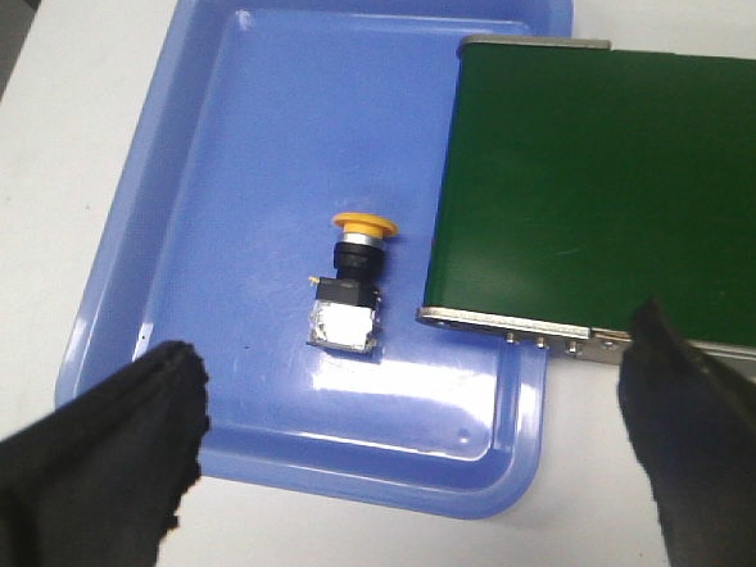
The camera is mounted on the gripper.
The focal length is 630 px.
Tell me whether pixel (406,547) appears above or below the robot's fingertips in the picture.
below
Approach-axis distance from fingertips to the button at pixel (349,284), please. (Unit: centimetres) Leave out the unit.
21.6
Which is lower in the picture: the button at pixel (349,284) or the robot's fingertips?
the robot's fingertips
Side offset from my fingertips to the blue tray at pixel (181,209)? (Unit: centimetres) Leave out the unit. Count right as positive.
-14.0
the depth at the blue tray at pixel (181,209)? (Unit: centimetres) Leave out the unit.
40.0
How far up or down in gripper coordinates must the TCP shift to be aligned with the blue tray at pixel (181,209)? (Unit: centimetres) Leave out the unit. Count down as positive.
5.3
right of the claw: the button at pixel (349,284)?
no
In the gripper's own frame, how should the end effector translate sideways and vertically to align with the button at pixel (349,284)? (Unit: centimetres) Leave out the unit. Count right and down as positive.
[-3.0, 7.4]
